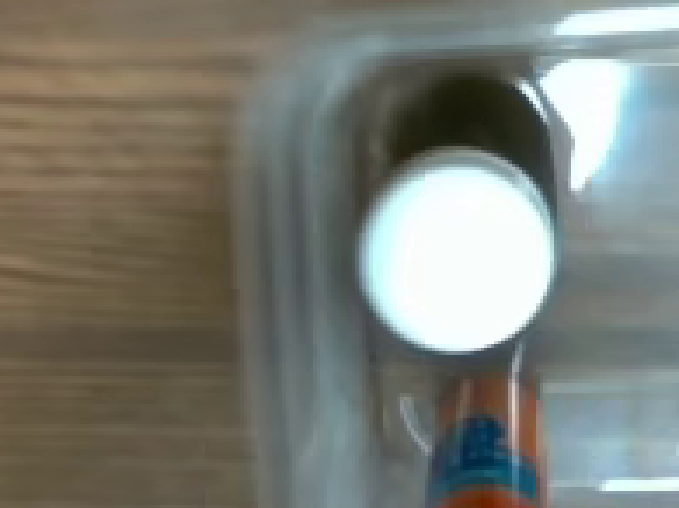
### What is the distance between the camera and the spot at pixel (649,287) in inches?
11.0 inches

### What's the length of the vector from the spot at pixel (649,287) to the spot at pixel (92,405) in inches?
5.8 inches

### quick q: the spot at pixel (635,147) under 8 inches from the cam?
no

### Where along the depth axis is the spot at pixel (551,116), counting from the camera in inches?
10.9 inches

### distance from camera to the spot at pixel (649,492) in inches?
11.4 inches

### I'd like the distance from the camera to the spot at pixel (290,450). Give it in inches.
11.7 inches

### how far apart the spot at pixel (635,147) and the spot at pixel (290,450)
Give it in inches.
4.6 inches

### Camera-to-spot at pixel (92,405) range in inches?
11.9 inches

